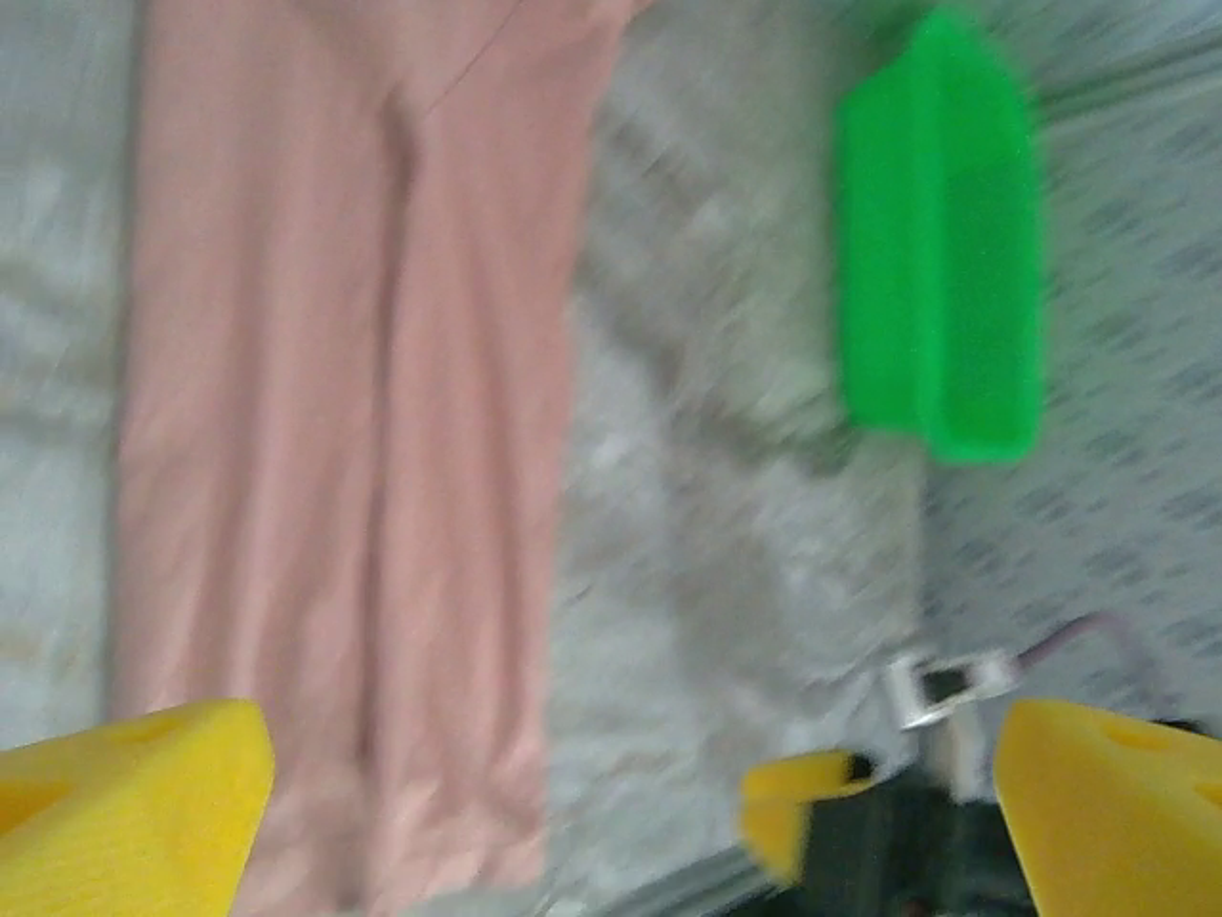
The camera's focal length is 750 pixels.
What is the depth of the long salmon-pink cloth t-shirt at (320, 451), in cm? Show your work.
Actual size: about 22.1 cm
Edge pixels: (120, 440), (560, 465)
Size in pixels = sqrt((560 - 120)^2 + (465 - 440)^2) = 441 px
Depth = focal length * actual size / size in pixels = 750 * 22.1 / 441 = 37.6 cm
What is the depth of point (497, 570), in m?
0.412
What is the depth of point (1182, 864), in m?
0.064
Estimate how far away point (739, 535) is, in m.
0.574
